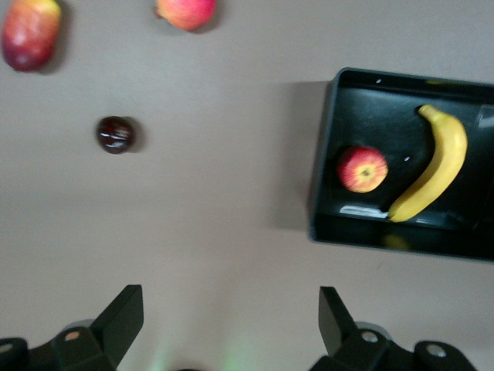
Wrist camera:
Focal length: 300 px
Give me the signed offset of the banana from the camera along each of the axes x right, y down, z forward, in cm.
(29.5, -2.6, 45.5)
Give the 3D coordinates of the apple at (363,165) relative to the camera origin, in cm, with the axis convention x right, y down, z forward.
(16.7, -3.4, 43.9)
